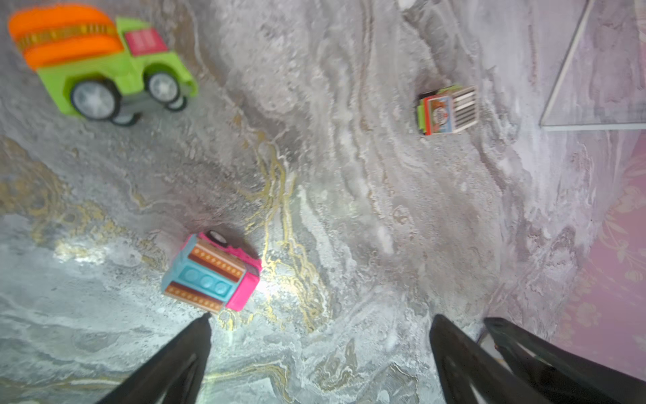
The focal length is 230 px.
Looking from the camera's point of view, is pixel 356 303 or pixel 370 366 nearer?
pixel 356 303

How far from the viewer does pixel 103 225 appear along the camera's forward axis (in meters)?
0.112

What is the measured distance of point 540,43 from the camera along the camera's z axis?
25.9cm

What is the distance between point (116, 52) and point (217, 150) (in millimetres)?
54

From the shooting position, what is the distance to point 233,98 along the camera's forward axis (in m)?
0.127

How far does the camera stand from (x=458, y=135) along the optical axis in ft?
0.740

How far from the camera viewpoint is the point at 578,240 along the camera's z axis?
47.7cm

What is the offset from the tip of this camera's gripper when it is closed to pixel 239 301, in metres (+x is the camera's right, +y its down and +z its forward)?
(-0.044, 0.002, 0.029)

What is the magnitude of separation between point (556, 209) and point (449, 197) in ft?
1.008

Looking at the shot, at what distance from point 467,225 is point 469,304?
4.65 inches

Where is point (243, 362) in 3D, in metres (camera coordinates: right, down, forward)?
(-0.056, 0.111, 0.164)

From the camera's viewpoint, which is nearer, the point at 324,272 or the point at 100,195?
the point at 100,195

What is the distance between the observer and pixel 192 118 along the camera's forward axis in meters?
0.120

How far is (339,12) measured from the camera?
0.145m

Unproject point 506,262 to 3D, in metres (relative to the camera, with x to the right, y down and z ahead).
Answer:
(0.276, 0.089, 0.336)

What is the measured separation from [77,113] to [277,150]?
0.087 metres

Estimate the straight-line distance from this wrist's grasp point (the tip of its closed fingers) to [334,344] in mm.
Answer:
130

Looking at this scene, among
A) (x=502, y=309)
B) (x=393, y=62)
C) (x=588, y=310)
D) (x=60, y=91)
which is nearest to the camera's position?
(x=60, y=91)

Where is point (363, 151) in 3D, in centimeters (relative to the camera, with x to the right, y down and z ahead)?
(3.3, -3.4, 17.5)

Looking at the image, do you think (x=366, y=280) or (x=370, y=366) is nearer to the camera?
(x=366, y=280)

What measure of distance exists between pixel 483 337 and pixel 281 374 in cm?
32.3

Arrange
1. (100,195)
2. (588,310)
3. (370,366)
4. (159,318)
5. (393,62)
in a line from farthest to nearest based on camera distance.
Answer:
(588,310)
(370,366)
(393,62)
(159,318)
(100,195)

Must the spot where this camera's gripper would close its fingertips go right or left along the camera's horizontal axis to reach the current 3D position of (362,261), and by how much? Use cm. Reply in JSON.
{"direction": "right", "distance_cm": 3.7}

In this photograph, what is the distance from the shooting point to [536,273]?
0.403 meters

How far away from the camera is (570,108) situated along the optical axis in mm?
331

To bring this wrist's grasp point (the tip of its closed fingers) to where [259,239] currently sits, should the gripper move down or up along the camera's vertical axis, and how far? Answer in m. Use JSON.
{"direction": "up", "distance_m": 0.025}

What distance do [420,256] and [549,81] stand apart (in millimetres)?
276
